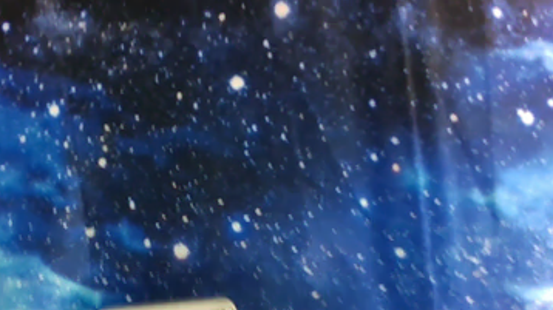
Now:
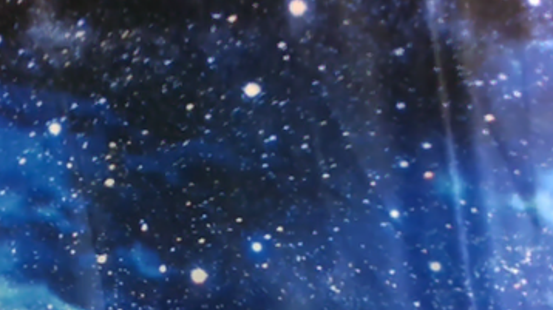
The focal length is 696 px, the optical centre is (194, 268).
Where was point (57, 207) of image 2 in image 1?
[53, 183]
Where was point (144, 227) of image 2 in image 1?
[131, 204]
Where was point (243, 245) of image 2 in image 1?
[223, 225]
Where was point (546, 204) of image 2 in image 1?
[504, 199]
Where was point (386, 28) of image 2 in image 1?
[362, 32]
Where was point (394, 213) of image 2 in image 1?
[363, 202]
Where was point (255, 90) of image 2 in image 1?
[240, 83]
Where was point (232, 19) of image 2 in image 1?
[222, 17]
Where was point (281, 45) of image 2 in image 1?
[266, 43]
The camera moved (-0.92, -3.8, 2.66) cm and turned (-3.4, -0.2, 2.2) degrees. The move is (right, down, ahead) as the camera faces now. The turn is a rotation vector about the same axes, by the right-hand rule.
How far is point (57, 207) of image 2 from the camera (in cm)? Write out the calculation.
In image 1: (53, 183)
Lens distortion: small
Without the rotation = (53, 183) rotated by (3.4, 0.2, -2.2) degrees = (50, 146)
Shift in y = 146 − 207 = -61 px
Pixels from centre = 146 − 268 = -122 px
Depth = (focal length × move down − pixels from centre × move ahead) ÷ shift = (696 × (-3.8) − (-122) × 2.66) ÷ (-61) = (-2644.8 − (-324.52)) ÷ (-61) = -2320.28 ÷ (-61) = 38.0 cm
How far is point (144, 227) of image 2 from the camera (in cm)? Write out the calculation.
In image 1: (131, 204)
Lens distortion: small
Without the rotation = (131, 204) rotated by (3.4, 0.2, -2.2) degrees = (130, 165)
Shift in y = 165 − 227 = -62 px
Pixels from centre = 165 − 268 = -103 px
Depth = (focal length × move down − pixels from centre × move ahead) ÷ shift = (696 × (-3.8) − (-103) × 2.66) ÷ (-62) = (-2644.8 − (-273.98)) ÷ (-62) = -2370.82 ÷ (-62) = 38.2 cm
